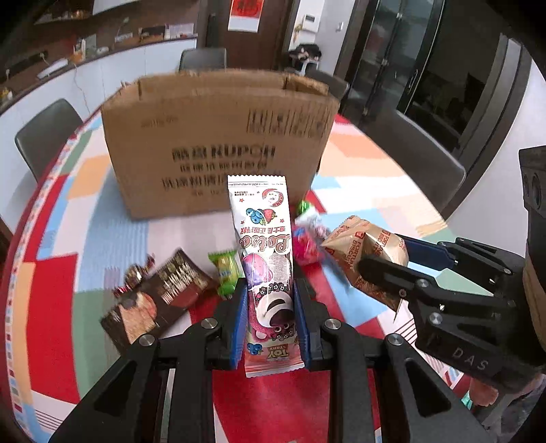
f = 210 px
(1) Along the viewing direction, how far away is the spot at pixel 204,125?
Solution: Estimated at 16.0 centimetres.
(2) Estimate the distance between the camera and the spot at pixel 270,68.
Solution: That's 192.6 centimetres.
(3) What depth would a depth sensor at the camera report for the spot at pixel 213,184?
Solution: About 21.6 centimetres from the camera.
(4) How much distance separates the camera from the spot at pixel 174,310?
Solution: Depth: 16.3 centimetres.
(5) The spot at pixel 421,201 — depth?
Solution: 37.5 centimetres from the camera.
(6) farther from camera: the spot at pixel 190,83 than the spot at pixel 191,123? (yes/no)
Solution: yes
